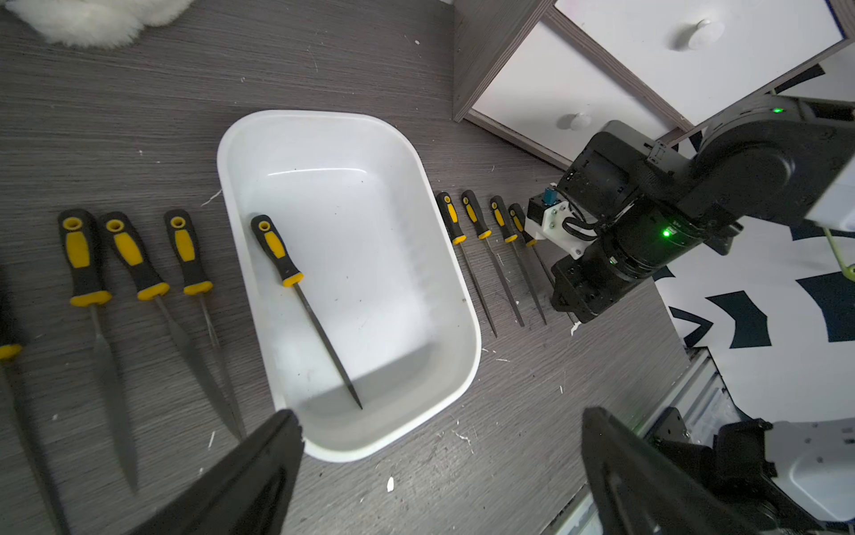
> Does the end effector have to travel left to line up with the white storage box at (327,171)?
Yes
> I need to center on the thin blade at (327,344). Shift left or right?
Left
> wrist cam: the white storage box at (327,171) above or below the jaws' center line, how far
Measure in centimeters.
Up: 2.4 cm
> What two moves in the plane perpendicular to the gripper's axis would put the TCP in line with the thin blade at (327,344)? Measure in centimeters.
Left: 9.1 cm; down: 8.7 cm
